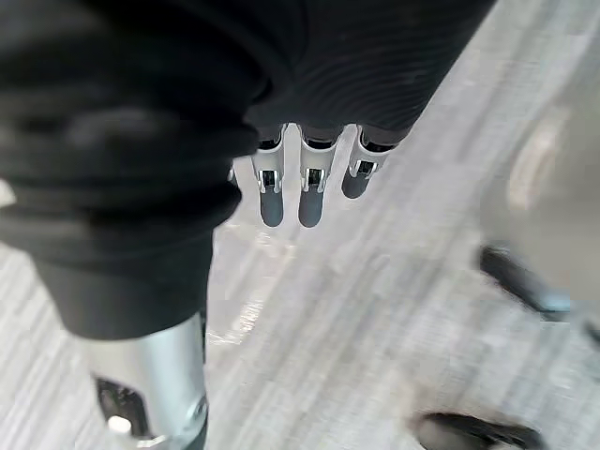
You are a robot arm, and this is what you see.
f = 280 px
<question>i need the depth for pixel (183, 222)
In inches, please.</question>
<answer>roughly 2 inches</answer>
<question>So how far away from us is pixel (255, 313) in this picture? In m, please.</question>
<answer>roughly 0.65 metres</answer>
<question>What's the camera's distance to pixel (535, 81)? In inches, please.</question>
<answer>roughly 21 inches</answer>
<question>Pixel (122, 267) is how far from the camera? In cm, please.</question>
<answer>roughly 5 centimetres</answer>
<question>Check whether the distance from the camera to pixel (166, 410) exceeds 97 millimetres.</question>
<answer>no</answer>
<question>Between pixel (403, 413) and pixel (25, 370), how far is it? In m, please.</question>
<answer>roughly 1.19 metres</answer>
